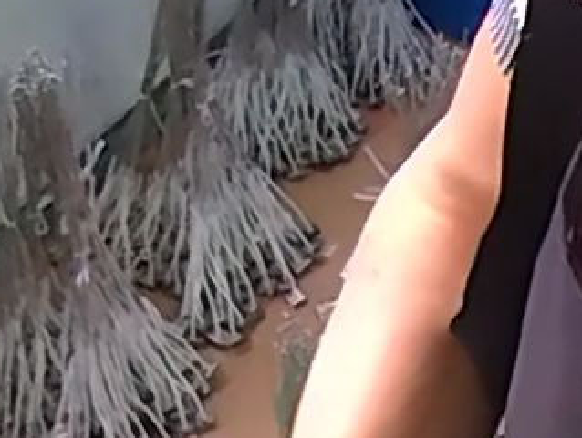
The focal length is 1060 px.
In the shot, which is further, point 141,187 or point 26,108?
point 141,187

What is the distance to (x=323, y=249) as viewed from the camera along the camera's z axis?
1.766 m

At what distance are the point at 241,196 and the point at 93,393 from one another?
388mm

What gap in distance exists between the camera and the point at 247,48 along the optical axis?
5.772 ft

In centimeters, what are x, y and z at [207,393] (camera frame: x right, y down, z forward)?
(-12.3, 25.6, 159.4)

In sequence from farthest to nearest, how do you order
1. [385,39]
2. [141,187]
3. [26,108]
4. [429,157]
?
[385,39] > [141,187] > [26,108] > [429,157]

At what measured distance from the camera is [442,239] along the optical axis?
1.311ft

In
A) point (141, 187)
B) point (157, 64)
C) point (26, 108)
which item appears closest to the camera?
point (26, 108)

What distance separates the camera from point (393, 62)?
1981 mm

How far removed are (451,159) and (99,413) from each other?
1187 mm

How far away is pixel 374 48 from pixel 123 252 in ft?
2.009

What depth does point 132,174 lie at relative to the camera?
164.2cm

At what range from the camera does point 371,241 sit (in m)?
0.426

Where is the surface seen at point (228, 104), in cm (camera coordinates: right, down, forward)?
(-10.4, -19.1, 176.7)

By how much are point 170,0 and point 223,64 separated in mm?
285

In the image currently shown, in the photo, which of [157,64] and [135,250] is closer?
[157,64]

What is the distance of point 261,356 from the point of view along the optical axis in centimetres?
162.0

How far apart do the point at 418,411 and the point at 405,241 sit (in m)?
0.065

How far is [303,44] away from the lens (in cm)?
182.9

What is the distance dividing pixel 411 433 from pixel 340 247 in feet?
4.627

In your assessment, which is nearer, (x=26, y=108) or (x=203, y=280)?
(x=26, y=108)

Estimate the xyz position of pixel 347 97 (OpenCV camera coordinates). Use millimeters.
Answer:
(105, -225, 1945)

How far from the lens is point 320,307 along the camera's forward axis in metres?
1.648
